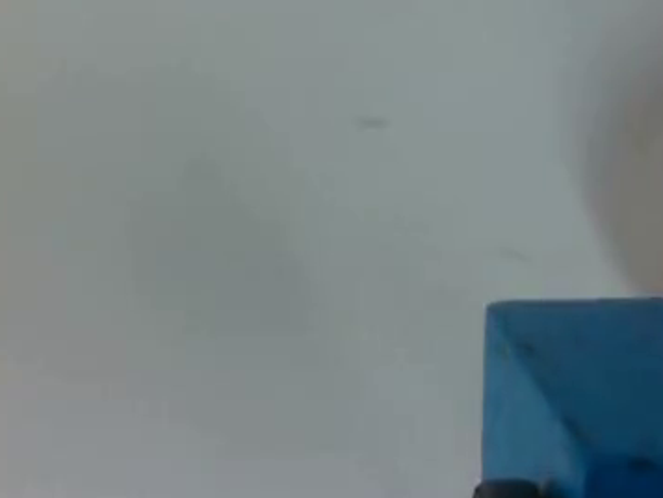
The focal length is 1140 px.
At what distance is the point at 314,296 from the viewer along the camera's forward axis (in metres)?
0.341

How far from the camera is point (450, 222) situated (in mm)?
342

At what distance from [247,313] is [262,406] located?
2.8 centimetres

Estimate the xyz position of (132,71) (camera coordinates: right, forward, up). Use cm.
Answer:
(-6.0, 34.6, 5.4)

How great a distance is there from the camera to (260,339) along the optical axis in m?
0.340

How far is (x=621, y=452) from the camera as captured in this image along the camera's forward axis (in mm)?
106

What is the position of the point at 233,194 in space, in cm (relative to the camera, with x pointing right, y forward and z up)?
(-3.0, 34.3, 1.7)

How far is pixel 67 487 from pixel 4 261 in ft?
0.229

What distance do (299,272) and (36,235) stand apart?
0.262ft

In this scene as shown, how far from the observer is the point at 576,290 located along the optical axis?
1.116ft

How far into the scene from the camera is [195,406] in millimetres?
339

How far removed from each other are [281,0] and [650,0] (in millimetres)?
112

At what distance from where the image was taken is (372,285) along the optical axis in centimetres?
34.1

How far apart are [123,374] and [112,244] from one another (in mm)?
39

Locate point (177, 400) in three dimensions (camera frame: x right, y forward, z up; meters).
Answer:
(-0.046, 0.339, -0.045)

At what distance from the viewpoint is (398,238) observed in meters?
0.342

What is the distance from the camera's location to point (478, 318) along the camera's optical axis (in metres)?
0.340

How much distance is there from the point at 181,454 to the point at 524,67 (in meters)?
0.155
